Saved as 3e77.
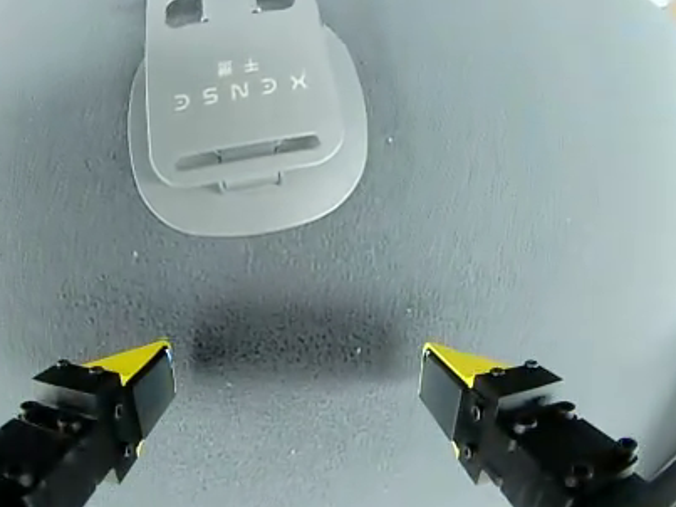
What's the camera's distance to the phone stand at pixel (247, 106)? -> roughly 9 cm
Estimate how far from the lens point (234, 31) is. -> roughly 9 cm
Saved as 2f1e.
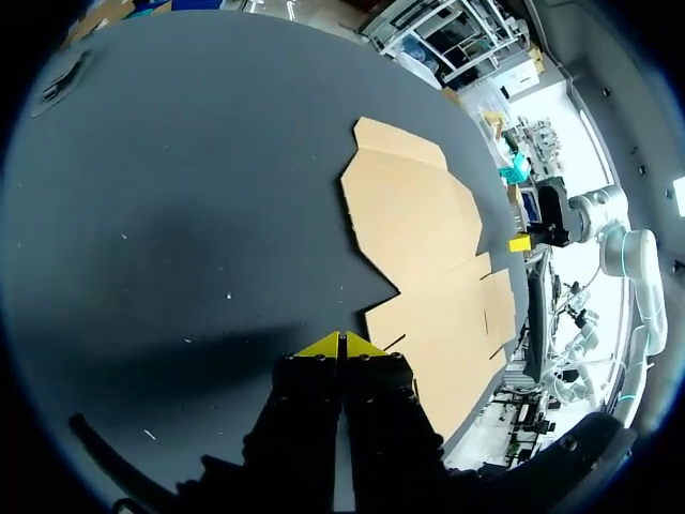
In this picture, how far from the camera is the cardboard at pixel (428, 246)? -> roughly 23 cm
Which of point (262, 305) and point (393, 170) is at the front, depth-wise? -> point (262, 305)
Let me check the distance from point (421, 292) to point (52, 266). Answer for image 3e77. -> roughly 14 cm
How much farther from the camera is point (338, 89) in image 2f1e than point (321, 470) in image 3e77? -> 9 cm
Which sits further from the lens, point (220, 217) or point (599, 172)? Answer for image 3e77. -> point (599, 172)
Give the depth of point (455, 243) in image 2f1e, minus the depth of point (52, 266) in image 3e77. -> 16 cm
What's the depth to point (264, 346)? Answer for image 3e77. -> roughly 12 cm
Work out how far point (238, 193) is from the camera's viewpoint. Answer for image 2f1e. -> roughly 13 cm
